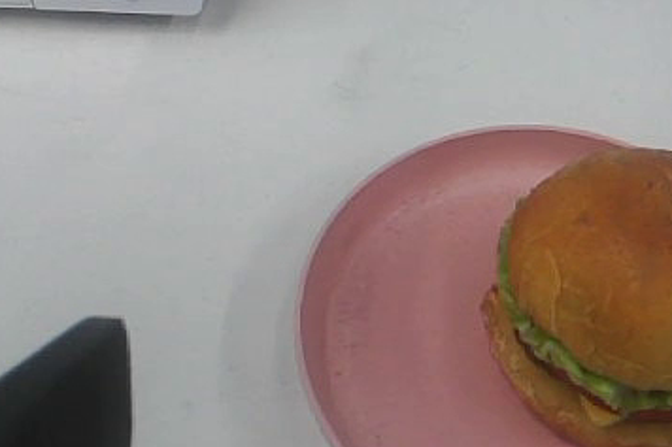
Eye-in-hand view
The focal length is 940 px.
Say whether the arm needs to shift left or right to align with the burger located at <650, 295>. right
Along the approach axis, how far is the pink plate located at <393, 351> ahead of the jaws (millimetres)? around 234 millimetres
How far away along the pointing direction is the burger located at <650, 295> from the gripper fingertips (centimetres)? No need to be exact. around 17 centimetres
